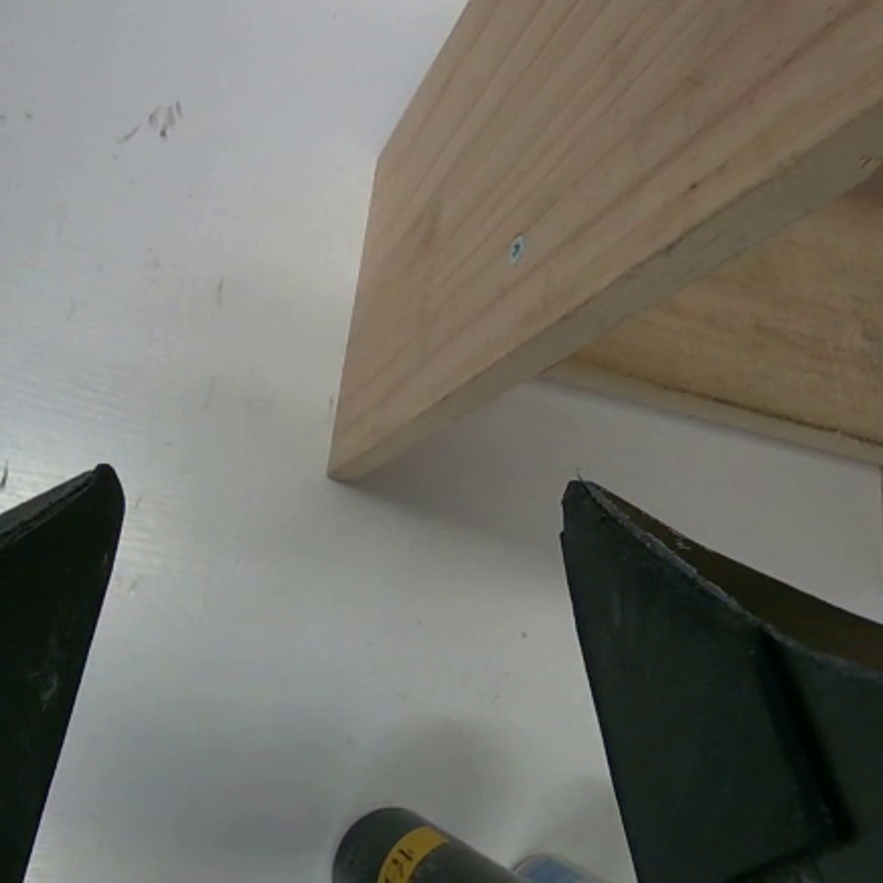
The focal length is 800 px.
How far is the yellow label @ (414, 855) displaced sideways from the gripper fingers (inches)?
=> right by 1 in
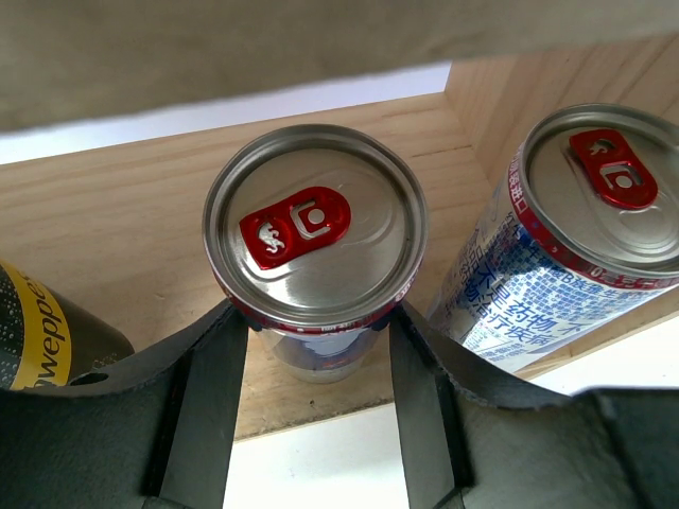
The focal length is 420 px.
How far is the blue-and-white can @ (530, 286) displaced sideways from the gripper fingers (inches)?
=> right by 2 in
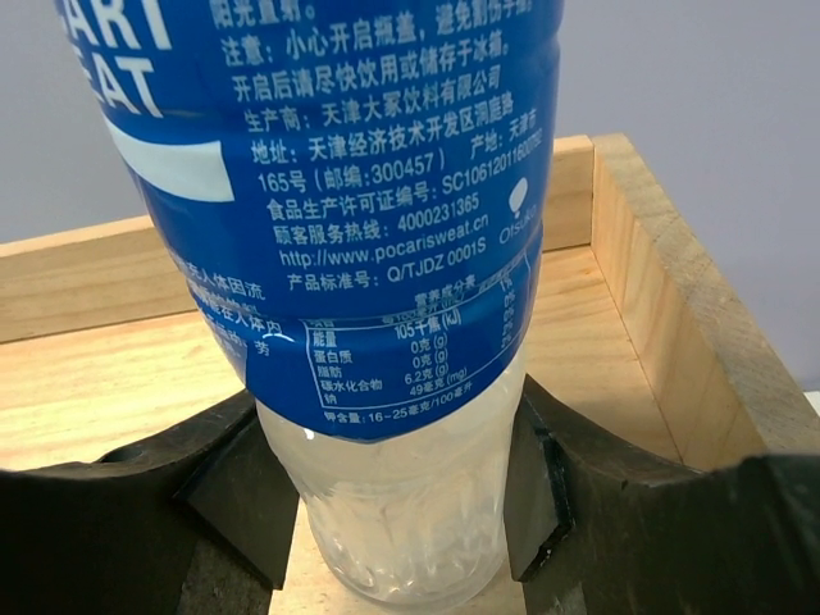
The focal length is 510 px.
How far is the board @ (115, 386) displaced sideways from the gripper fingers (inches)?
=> left by 5 in
